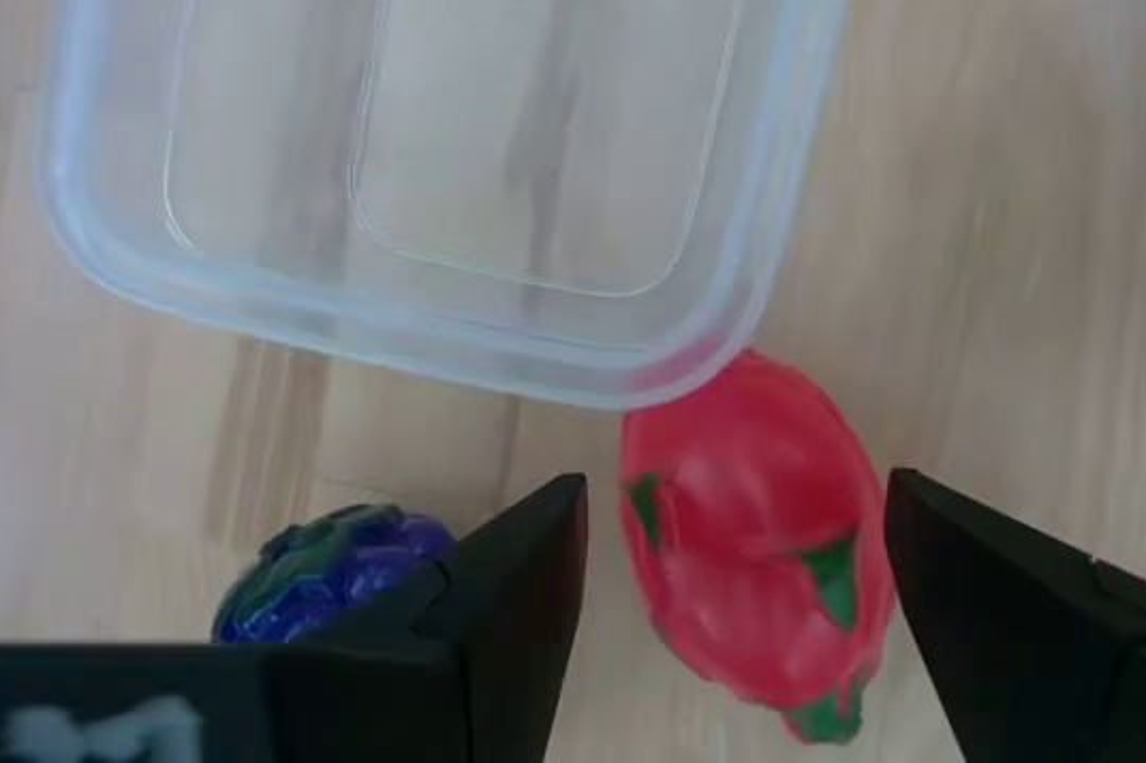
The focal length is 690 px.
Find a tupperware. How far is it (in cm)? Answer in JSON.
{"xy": [428, 176], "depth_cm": 16.2}
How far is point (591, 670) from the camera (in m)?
0.16
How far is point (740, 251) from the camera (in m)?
0.15
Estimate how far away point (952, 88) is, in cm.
14.9
